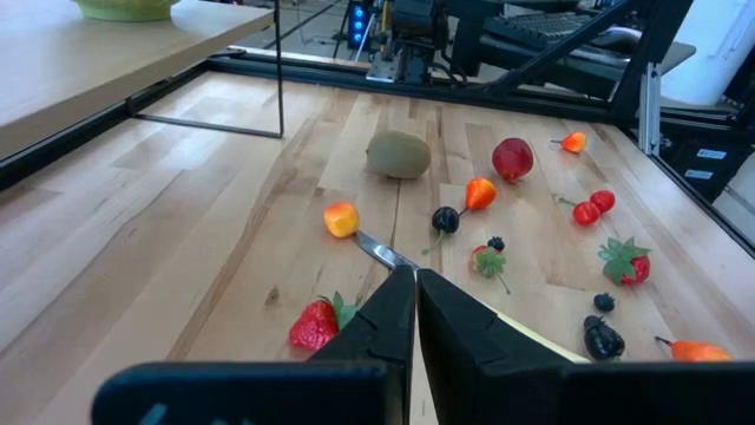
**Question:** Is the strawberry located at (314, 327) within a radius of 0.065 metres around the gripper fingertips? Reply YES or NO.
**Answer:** NO

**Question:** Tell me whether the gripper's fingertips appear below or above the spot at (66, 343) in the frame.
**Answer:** above

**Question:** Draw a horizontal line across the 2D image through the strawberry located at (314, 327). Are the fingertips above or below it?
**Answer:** above

